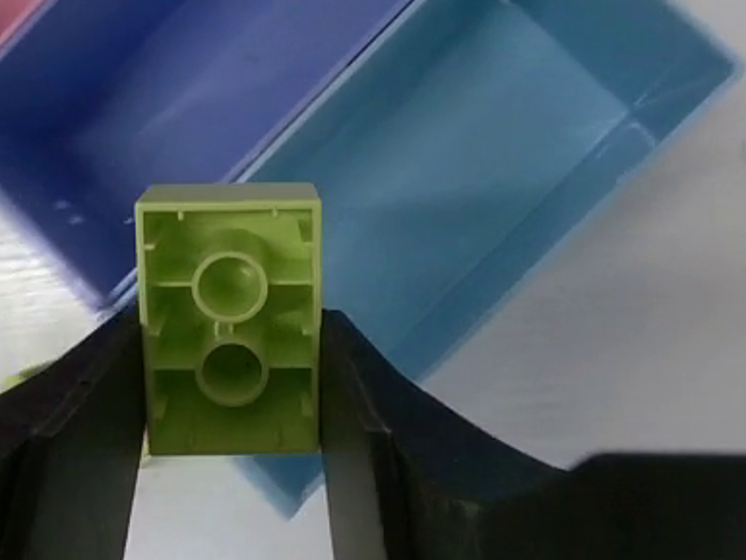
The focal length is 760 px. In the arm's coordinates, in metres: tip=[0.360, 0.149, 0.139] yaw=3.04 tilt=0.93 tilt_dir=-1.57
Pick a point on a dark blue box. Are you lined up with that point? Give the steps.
Dark blue box: at (208, 24)
Where the gripper would land, going straight down: (231, 328)
Gap right in the image: about -0.031 m
Gap up in the image: about 0.100 m
Image right, in the arm's axes = (cos(yaw), sin(yaw)) = (cos(3.04), sin(3.04)) = (-0.995, 0.101)
Image up, in the arm's axes = (-sin(yaw), cos(yaw)) = (-0.101, -0.995)
Move = gap right * image right + gap up * image up = -0.031 * (-0.995, 0.101) + 0.100 * (-0.101, -0.995) = (0.021, -0.103) m
Target = tip + move = (0.360, 0.149) + (0.021, -0.103) = (0.381, 0.046) m
Length of the move = sqrt(0.021^2 + (-0.103)^2) = 0.105 m
Lined up (within 0.02 m)? 0.105 >= 0.02, so no
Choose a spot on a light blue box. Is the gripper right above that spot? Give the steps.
Light blue box: at (504, 130)
Where the gripper would land, going straight down: (231, 328)
Gap right in the image: about 0.073 m
Gap up in the image: about 0.060 m
Image right, in the arm's axes = (cos(yaw), sin(yaw)) = (cos(3.04), sin(3.04)) = (-0.995, 0.101)
Image up, in the arm's axes = (-sin(yaw), cos(yaw)) = (-0.101, -0.995)
Move = gap right * image right + gap up * image up = 0.073 * (-0.995, 0.101) + 0.060 * (-0.101, -0.995) = (-0.079, -0.052) m
Target = tip + move = (0.360, 0.149) + (-0.079, -0.052) = (0.281, 0.097) m
Length of the move = sqrt((-0.079)^2 + (-0.052)^2) = 0.095 m
Lined up (within 0.02 m)? 0.095 >= 0.02, so no
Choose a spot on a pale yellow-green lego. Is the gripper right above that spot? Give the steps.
Pale yellow-green lego: at (231, 318)
Where the gripper would land, going straight down: (231, 328)
Gap right in the image: about 0.003 m
Gap up in the image: about 0.003 m
Image right, in the arm's axes = (cos(yaw), sin(yaw)) = (cos(3.04), sin(3.04)) = (-0.995, 0.101)
Image up, in the arm's axes = (-sin(yaw), cos(yaw)) = (-0.101, -0.995)
Move = gap right * image right + gap up * image up = 0.003 * (-0.995, 0.101) + 0.003 * (-0.101, -0.995) = (-0.003, -0.003) m
Target = tip + move = (0.360, 0.149) + (-0.003, -0.003) = (0.357, 0.146) m
Length of the move = sqrt((-0.003)^2 + (-0.003)^2) = 0.004 m
Lined up (within 0.02 m)? 0.004 < 0.02, so yes
